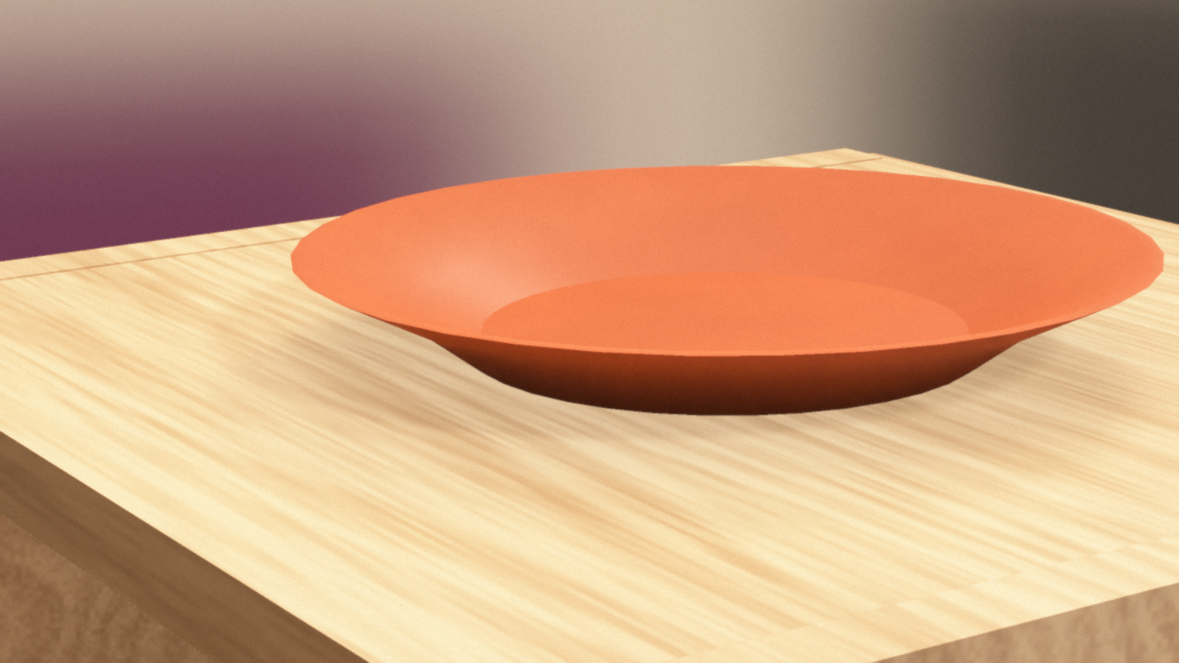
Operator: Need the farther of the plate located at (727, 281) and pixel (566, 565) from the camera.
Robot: plate located at (727, 281)
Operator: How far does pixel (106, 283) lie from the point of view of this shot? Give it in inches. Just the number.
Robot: 25.1
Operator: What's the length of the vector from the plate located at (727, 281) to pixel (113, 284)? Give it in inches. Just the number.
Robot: 5.6
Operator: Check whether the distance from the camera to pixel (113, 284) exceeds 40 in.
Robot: no
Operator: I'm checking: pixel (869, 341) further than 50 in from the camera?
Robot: no
